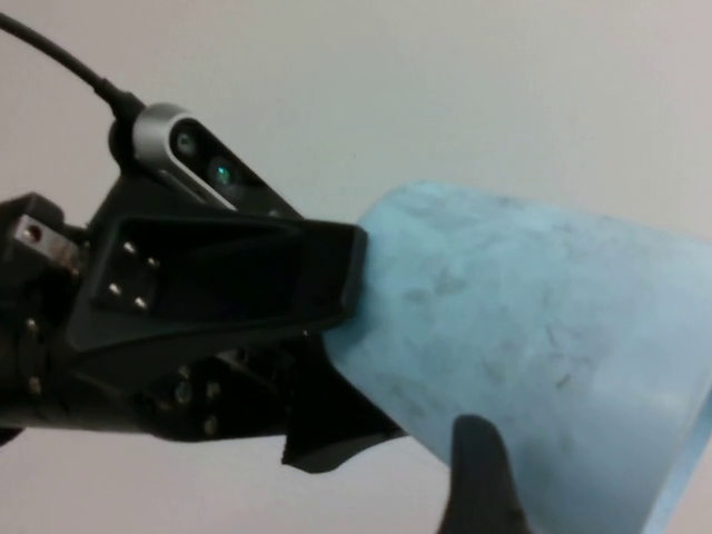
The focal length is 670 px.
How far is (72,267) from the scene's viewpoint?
0.172m

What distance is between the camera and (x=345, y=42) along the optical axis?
50.2 cm

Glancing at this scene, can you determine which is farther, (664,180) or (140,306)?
(664,180)

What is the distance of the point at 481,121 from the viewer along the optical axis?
51.0 centimetres

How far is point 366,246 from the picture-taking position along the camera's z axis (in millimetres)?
153

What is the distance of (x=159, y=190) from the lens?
18.4 cm

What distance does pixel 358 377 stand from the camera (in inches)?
6.01

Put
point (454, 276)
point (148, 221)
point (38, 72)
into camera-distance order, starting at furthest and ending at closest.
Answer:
point (38, 72) > point (148, 221) > point (454, 276)

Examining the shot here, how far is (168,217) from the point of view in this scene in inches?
6.19

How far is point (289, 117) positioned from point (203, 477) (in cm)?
31.0

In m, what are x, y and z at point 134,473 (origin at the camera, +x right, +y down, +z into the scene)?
(-0.180, 0.168, 0.572)

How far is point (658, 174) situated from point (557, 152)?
0.259 feet

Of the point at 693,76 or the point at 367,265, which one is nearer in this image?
the point at 367,265

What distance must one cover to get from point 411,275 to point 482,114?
400 millimetres

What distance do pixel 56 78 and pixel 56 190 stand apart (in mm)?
82

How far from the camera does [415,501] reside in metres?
0.579

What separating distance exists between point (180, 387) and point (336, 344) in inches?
2.65

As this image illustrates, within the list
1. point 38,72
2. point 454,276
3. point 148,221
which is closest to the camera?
point 454,276

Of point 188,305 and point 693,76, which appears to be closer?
point 188,305

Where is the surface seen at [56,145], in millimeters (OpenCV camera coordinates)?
(-216, -97, 502)

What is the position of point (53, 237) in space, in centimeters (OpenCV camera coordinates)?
(-7.4, -0.9, 17.0)

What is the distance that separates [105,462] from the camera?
0.570m

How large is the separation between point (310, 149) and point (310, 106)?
1.26 inches
